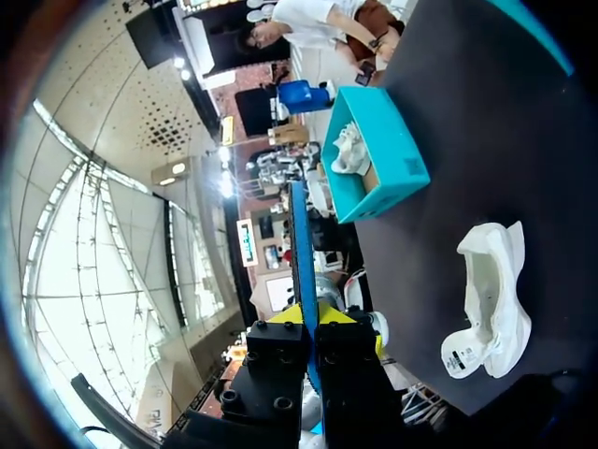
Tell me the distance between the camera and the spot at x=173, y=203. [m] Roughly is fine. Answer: About 5.7m.
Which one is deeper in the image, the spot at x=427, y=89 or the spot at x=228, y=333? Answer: The spot at x=228, y=333.
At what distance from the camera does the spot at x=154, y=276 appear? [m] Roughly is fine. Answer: About 4.3m.
